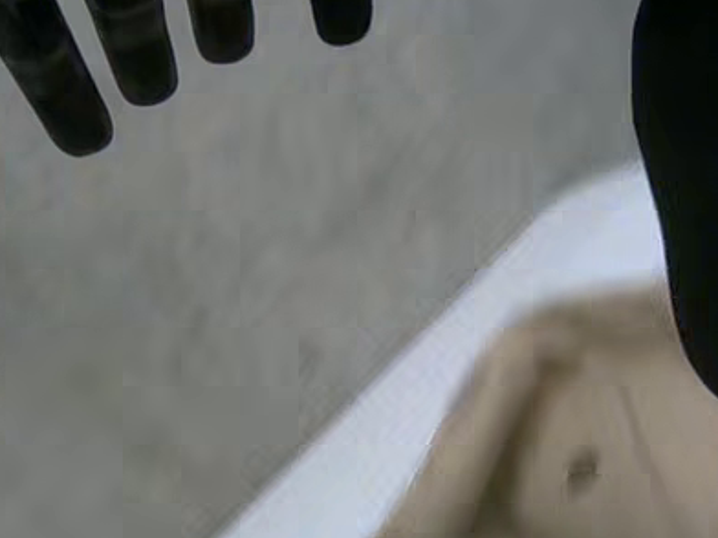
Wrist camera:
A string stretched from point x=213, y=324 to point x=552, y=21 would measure 0.658 m.
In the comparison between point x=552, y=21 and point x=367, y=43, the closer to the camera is point x=367, y=43.
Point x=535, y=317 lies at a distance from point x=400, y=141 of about 0.533 m.
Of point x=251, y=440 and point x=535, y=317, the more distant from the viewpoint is point x=251, y=440.
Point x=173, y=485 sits 0.646 m from the camera.
